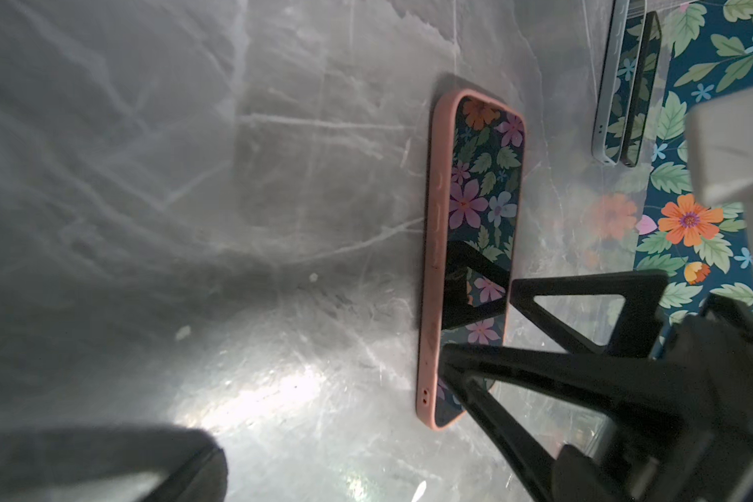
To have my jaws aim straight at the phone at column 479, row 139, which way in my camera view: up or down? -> up
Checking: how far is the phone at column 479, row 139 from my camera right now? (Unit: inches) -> 6.4 inches
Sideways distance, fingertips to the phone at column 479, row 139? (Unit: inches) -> right by 1.8 inches
